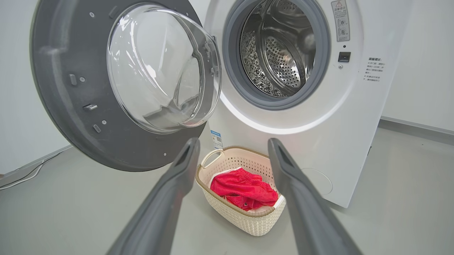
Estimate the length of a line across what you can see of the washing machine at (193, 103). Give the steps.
Physical size ≈ 58.8 cm
Opposite edges: (43, 103), (384, 103)
Apparent size = 384 − 43 = 341 px
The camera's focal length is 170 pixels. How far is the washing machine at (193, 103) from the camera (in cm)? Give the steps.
Distance from the camera = focal length × physical size ÷ apparent size = 170 × 58.8 ÷ 341 = 29.3 cm
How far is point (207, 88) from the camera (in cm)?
43.9
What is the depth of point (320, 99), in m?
0.430
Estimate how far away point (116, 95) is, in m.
0.298
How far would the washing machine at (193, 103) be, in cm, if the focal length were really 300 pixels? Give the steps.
Distance from the camera = focal length × physical size ÷ apparent size = 300 × 58.8 ÷ 341 = 51.7 cm
